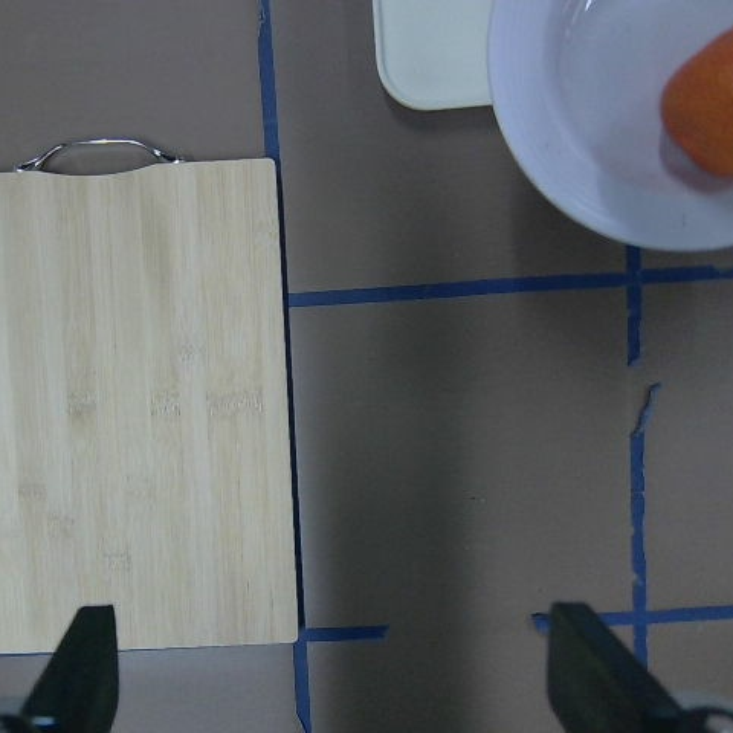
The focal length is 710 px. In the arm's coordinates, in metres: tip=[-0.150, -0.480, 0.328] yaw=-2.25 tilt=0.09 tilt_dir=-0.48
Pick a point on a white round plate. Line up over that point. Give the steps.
White round plate: pixel (581, 69)
Where the gripper would land: (301, 438)
Offset right in the picture ~ 0.157 m
Offset up in the picture ~ 0.215 m
Picture right, in the arm's axes = (cos(yaw), sin(yaw)) = (cos(-2.25), sin(-2.25)) = (-0.628, -0.778)
Picture up, in the arm's axes = (-sin(yaw), cos(yaw)) = (0.778, -0.628)
Move = offset right * picture right + offset up * picture up = 0.157 * (-0.628, -0.778) + 0.215 * (0.778, -0.628) = (0.069, -0.257) m
New position = tip + move = (-0.150, -0.480) + (0.069, -0.257) = (-0.081, -0.737) m
Length of the move = sqrt(0.069**2 + (-0.257)**2) = 0.266 m
Lined up before moving (within 0.02 m)? 0.266 >= 0.02, so no
